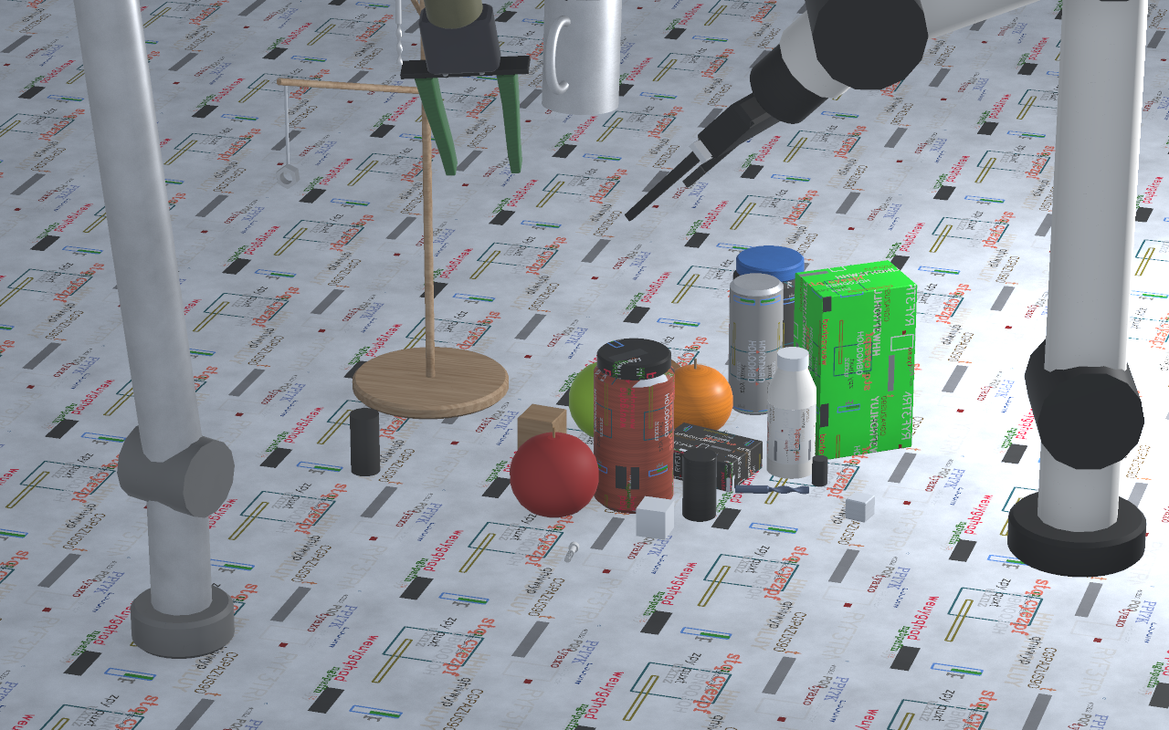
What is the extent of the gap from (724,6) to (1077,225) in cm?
169.2

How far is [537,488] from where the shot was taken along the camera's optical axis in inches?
147.22

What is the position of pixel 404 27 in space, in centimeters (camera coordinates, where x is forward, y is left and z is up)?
(511.9, 22.9, 42.9)

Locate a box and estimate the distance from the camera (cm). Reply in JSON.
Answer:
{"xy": [858, 355], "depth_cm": 386.8}

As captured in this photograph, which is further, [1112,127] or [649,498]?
[649,498]

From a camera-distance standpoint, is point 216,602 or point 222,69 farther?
point 222,69

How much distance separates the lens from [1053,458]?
3.657 metres

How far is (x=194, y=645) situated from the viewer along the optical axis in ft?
11.512

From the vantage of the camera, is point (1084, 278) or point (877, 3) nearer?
point (877, 3)

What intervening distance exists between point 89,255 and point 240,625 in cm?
92.4

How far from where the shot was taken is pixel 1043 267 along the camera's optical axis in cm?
436.2

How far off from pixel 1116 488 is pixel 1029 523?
85mm

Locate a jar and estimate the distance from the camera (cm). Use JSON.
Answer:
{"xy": [633, 422], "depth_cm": 374.6}

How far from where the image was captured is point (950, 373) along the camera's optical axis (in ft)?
13.437

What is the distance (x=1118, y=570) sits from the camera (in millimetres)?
3667

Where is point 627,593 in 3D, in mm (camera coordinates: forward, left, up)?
(3634, -39, -206)

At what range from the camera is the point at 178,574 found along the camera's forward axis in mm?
3501

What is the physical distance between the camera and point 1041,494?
12.096 feet

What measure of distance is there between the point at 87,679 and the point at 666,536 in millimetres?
578
